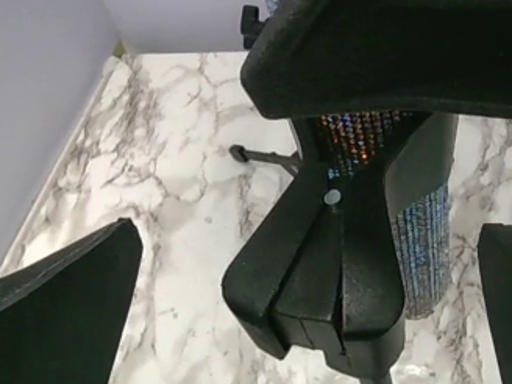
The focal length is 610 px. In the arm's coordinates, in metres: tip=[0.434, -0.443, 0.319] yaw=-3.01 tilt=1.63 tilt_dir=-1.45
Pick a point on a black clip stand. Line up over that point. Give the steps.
Black clip stand: pixel (314, 283)
Going straight down, the gripper lands at: (312, 242)
Gap right in the image ≈ 0.004 m
Gap up in the image ≈ -0.021 m
Image right, in the arm's axes = (cos(yaw), sin(yaw)) = (cos(-3.01), sin(-3.01)) = (-0.991, -0.131)
Image up, in the arm's axes = (-sin(yaw), cos(yaw)) = (0.131, -0.991)
Move = gap right · image right + gap up · image up = 0.004 · (-0.991, -0.131) + (-0.021) · (0.131, -0.991) = (-0.007, 0.020) m
New position = tip + move = (0.434, -0.443) + (-0.007, 0.020) = (0.427, -0.423) m
Length of the move = √((-0.007)² + 0.020²) = 0.021 m
Lined up before moving (within 0.02 m)? 0.021 ≥ 0.02, so no
